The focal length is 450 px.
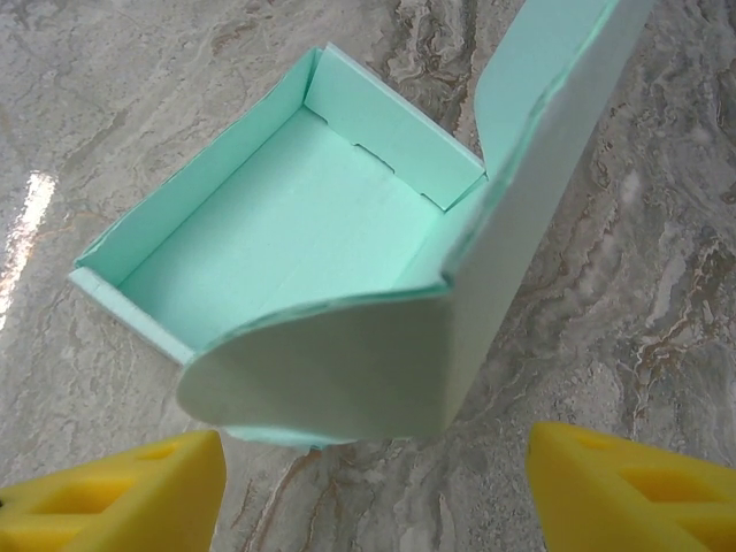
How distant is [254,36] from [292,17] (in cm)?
3.0

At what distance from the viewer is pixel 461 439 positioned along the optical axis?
0.214 meters

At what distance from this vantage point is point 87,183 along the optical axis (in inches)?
7.82

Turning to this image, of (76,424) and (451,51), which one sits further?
(451,51)

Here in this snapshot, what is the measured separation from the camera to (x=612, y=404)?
248 millimetres

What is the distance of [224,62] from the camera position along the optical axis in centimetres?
24.2

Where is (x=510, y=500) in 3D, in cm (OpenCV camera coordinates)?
(6.7, 10.6, 21.1)

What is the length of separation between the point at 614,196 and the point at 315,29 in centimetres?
22.4

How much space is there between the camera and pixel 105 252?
0.160 m

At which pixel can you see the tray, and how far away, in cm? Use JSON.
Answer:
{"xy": [289, 220], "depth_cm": 21.7}

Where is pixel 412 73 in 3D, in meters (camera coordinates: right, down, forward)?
(0.027, -0.129, 0.283)

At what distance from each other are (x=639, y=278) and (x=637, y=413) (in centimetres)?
8.6

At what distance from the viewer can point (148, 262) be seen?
188 mm

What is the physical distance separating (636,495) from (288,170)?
20.0cm

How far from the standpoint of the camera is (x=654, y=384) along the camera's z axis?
0.262 meters

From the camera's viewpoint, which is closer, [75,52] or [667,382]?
[75,52]

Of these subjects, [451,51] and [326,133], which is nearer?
[326,133]

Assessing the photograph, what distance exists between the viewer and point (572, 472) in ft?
0.244
